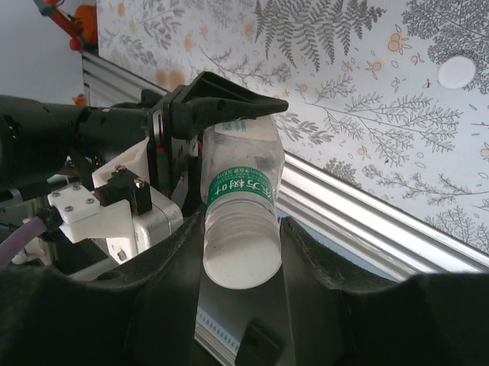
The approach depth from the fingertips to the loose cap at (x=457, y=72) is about 18.1 cm.
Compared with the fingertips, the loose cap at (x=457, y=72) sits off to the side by 20.1 cm to the right.
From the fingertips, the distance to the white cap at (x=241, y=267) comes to 2.3 cm.
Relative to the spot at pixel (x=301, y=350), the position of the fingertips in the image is higher.
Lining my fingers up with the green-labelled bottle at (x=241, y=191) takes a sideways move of 0.1 cm to the left.
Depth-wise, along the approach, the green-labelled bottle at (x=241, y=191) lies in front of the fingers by 1.9 cm.
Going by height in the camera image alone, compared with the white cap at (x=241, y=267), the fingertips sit higher.
